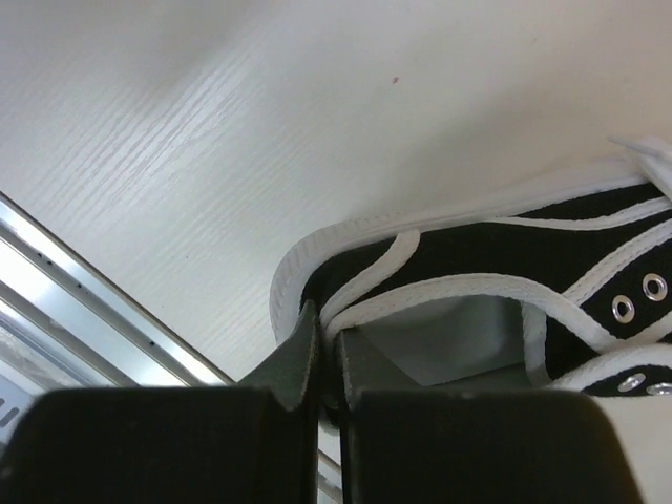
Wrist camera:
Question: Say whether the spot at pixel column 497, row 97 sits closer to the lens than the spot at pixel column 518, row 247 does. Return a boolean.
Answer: false

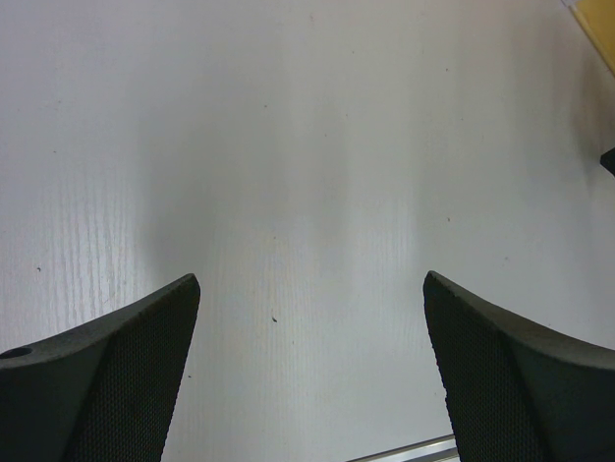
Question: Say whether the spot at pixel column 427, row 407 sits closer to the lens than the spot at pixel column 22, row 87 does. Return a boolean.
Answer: false

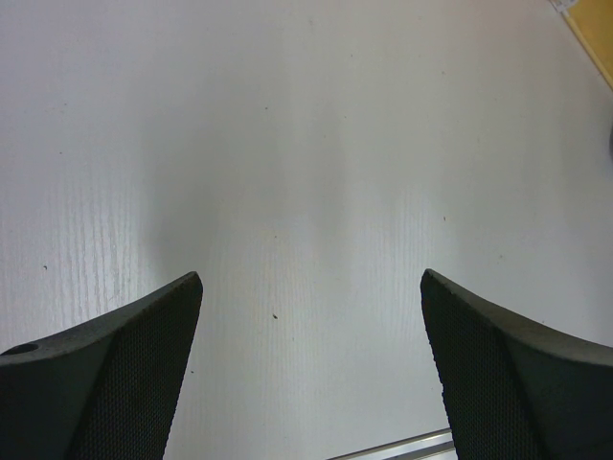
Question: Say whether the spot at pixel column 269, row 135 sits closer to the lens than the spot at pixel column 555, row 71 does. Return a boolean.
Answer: true

